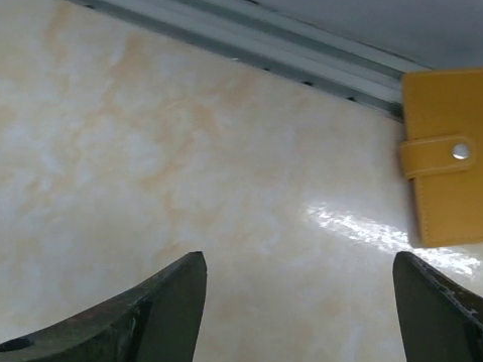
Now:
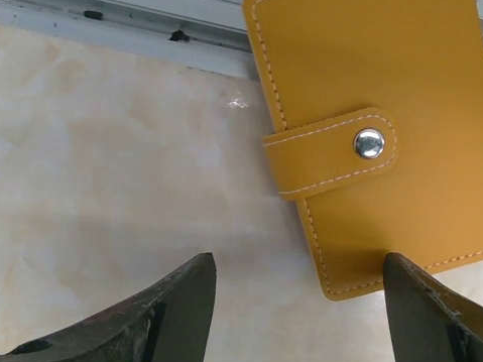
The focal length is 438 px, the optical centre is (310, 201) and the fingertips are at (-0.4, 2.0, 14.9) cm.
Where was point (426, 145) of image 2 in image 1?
out of view
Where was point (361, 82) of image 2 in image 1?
[458, 122]
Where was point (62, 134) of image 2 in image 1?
[291, 133]
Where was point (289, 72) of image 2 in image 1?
[420, 111]
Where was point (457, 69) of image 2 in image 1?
out of view
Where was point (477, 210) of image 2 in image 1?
out of view
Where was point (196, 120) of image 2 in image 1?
[362, 137]
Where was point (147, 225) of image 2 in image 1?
[324, 188]
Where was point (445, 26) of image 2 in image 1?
out of view
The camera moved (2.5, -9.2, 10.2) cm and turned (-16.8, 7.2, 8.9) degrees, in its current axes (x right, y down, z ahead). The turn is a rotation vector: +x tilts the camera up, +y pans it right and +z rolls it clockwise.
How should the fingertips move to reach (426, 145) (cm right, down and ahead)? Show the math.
Match in image 1: out of view, so can't triangulate
Depth by eye ≈ 14.3 cm
Right of the camera = (x − centre x) × depth / focal length = (426 − 310) × 14.3 / 438 = 3.8 cm
Down from the camera = (y − centre y) × depth / focal length = (145 − 201) × 14.3 / 438 = -1.8 cm
Offset = (right, down, depth) − fingertips = (3.8, -1.8, 14.3) − (-0.4, 2.0, 14.9) = (4.2, -3.8, -0.6) cm
Between the fingers? no
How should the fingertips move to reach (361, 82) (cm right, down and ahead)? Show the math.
Match in image 1: (458, 122)
Lens distortion: small
Corrected for the turn = (458, 122) rotated by (16.8, -7.2, -8.9) degrees = (386, -37)
Shift in y = -37 − 82 = -119 px
Pixels from centre = -37 − 201 = -238 px
Depth = (focal length × move down − pixels from centre × move ahead) / shift = (438 × (-9.2) − (-238) × 10.2) / (-119) = (-4029.6 − (-2427.6)) / (-119) = -1602 / (-119) = 13.5 cm
Right of the camera = (x − centre x) × depth / focal length = (361 − 310) × 13.5 / 438 = 1.6 cm
Down from the camera = (y − centre y) × depth / focal length = (82 − 201) × 13.5 / 438 = -3.7 cm
Offset = (right, down, depth) − fingertips = (1.6, -3.7, 13.5) − (-0.4, 2.0, 14.9) = (2.0, -5.7, -1.4) cm
Between the fingers? no
